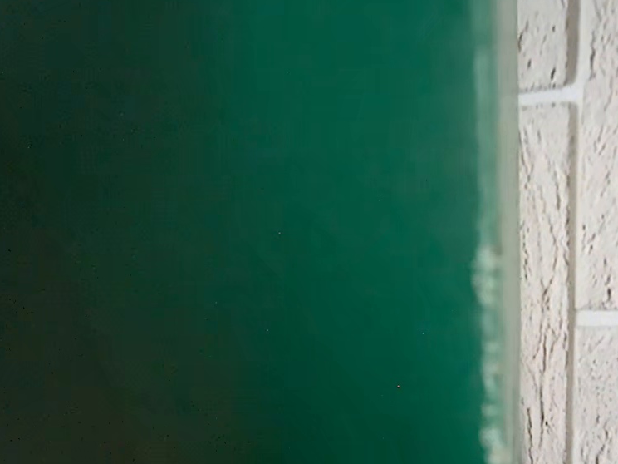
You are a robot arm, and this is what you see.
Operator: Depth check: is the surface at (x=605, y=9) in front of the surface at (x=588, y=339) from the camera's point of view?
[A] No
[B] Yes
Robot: B
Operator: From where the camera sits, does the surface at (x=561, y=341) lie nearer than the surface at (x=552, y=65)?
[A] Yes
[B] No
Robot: B
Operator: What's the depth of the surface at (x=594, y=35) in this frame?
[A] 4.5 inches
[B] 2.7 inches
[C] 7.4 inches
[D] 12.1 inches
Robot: D
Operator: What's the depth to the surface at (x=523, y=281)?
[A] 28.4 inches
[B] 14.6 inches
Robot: B
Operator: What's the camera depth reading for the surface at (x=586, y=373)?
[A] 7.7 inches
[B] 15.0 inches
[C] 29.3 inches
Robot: B
